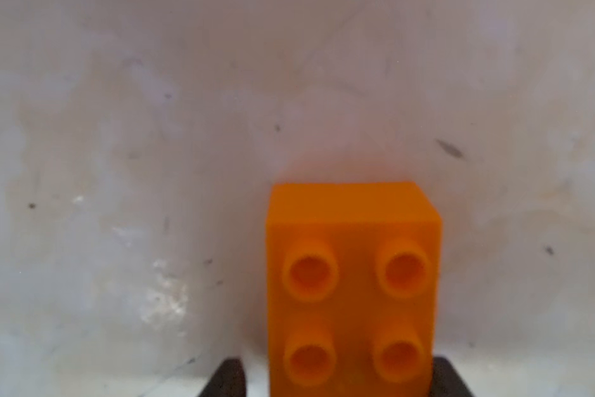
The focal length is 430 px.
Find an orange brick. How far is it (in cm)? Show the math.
Pixel: (351, 239)
Edges: (269, 355), (431, 353)
Size in the image = √((431 − 269)² + (355 − 353)²) = 162 px
True size ≈ 2.9 cm
Depth = focal length × true size ÷ size in the image = 430 × 2.9 ÷ 162 = 7.7 cm
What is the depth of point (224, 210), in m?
0.091
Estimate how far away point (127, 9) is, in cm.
8.1
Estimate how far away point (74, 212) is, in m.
0.089
